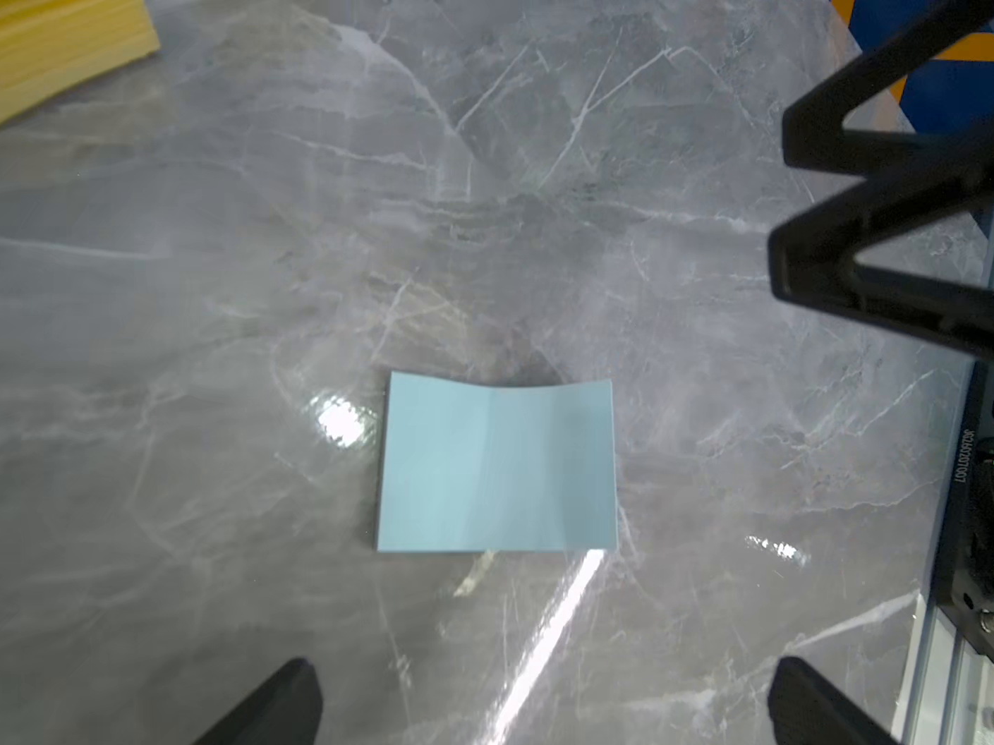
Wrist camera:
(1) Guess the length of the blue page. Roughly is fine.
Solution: Roughly 8 cm.
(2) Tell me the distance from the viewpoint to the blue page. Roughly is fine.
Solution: Roughly 16 cm.
